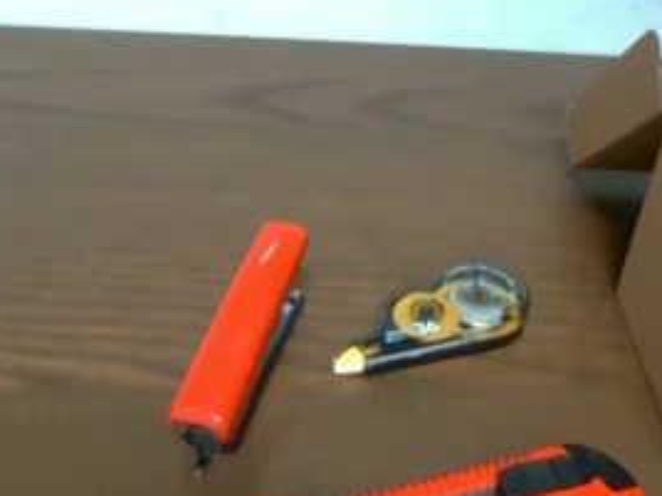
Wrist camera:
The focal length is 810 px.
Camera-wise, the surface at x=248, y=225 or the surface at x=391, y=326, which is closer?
the surface at x=391, y=326
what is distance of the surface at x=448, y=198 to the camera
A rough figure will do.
around 0.44 m
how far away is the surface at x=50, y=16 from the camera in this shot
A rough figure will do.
around 0.60 m
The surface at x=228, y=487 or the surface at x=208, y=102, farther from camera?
the surface at x=208, y=102
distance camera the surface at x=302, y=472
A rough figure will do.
around 0.29 m
